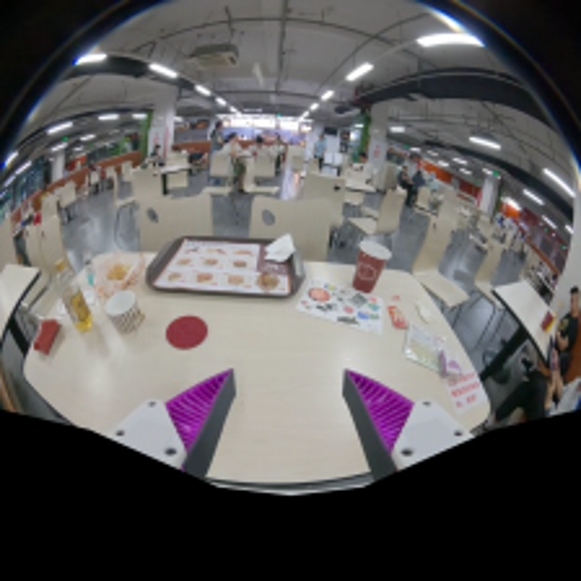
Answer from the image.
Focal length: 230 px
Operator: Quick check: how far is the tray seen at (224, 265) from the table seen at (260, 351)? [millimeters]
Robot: roughly 303 millimetres
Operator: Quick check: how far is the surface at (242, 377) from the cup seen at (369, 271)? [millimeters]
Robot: roughly 404 millimetres
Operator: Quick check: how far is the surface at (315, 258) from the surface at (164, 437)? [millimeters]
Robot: roughly 948 millimetres
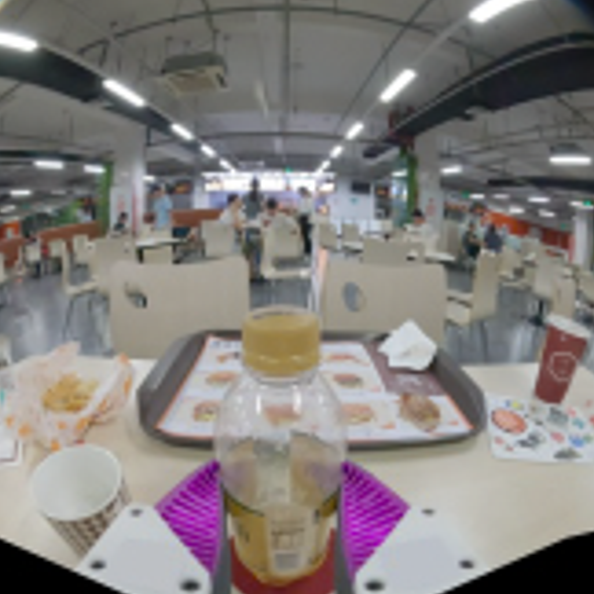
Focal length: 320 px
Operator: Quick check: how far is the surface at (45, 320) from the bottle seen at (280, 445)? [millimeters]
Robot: roughly 3762 millimetres
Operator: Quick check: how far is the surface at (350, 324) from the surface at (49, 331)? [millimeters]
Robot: roughly 2986 millimetres
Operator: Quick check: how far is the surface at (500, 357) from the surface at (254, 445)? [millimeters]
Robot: roughly 2923 millimetres
